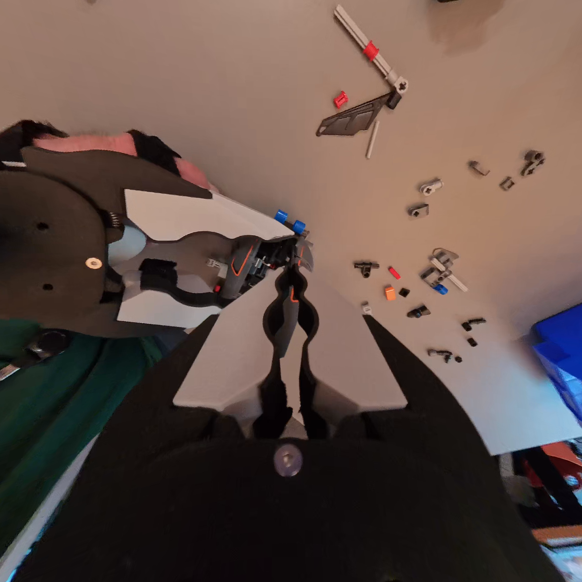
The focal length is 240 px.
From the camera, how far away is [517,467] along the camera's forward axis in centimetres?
137.4

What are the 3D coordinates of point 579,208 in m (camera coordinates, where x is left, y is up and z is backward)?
(-0.243, 0.070, -0.206)

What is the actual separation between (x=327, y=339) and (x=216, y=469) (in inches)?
1.91

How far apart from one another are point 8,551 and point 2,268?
0.257 metres

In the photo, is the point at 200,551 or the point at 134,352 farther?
the point at 134,352

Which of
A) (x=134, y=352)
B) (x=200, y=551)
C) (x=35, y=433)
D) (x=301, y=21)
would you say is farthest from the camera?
(x=134, y=352)

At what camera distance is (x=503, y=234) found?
22.1cm

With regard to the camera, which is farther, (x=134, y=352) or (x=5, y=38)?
(x=134, y=352)

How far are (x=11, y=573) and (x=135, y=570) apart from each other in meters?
0.313

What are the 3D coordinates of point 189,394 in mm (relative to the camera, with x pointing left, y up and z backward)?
(27, -28, -66)

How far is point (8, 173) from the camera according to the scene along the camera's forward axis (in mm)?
93

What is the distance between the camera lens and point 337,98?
0.168 meters

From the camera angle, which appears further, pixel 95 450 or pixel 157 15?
pixel 157 15

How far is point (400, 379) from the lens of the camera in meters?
0.071

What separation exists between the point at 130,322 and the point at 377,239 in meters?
0.207

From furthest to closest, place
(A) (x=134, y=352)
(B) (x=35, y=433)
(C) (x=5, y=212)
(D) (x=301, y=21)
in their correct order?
(A) (x=134, y=352) > (B) (x=35, y=433) > (D) (x=301, y=21) > (C) (x=5, y=212)

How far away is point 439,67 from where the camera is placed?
16.2 centimetres

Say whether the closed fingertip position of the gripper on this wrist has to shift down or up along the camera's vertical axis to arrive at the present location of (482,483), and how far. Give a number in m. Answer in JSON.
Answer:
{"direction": "down", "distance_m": 0.054}

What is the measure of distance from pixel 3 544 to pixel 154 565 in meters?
0.309

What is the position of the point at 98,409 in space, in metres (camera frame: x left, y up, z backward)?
(0.216, -0.133, -0.274)

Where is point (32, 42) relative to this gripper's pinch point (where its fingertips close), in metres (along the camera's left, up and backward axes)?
(0.172, 0.150, -0.010)

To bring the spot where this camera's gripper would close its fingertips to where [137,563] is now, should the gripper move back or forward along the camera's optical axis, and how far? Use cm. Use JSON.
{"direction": "back", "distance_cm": 11.5}

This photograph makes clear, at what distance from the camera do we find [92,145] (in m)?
0.129

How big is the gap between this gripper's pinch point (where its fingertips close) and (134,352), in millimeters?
313

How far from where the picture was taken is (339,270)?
24.9 centimetres

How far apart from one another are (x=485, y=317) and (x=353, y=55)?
0.917ft

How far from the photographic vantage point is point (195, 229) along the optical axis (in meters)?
0.138
